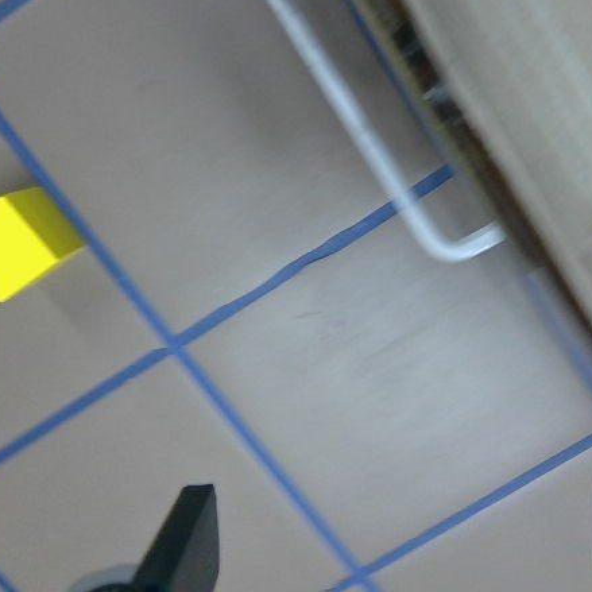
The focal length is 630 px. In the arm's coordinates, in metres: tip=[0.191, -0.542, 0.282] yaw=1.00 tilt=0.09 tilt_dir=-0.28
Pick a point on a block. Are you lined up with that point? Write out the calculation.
Block: at (19, 238)
Where the gripper would land: (363, 272)
Gap right in the picture ~ -0.210 m
Gap up in the picture ~ 0.038 m
Picture right, in the arm's axes = (cos(yaw), sin(yaw)) = (cos(1.00), sin(1.00)) = (0.540, 0.841)
Picture up, in the arm's axes = (-sin(yaw), cos(yaw)) = (-0.841, 0.540)
Move = gap right * picture right + gap up * picture up = -0.210 * (0.540, 0.841) + 0.038 * (-0.841, 0.540) = (-0.145, -0.156) m
New position = tip + move = (0.191, -0.542) + (-0.145, -0.156) = (0.046, -0.698) m
Distance to move = sqrt((-0.145)**2 + (-0.156)**2) = 0.213 m
Lined up (within 0.02 m)? 0.213 >= 0.02, so no
